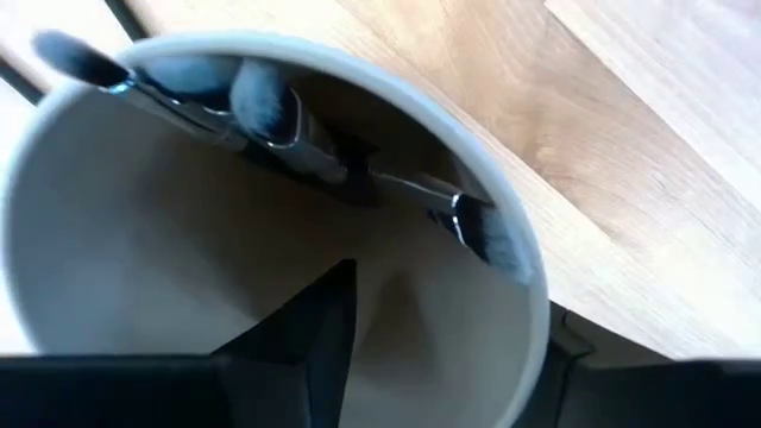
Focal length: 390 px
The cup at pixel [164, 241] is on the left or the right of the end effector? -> left
